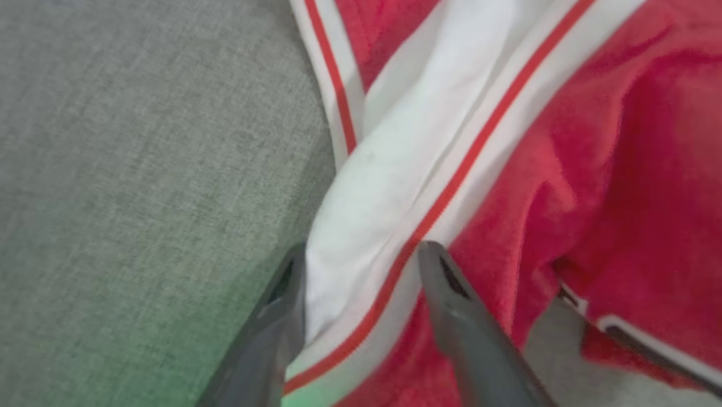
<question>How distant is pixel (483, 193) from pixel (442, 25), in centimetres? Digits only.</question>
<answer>5.4</answer>
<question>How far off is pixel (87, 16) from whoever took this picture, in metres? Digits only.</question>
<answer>0.121</answer>
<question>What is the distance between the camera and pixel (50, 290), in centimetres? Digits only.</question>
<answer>10.3</answer>
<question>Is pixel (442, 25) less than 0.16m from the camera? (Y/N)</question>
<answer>Y</answer>
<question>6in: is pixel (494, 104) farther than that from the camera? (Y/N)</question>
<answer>N</answer>
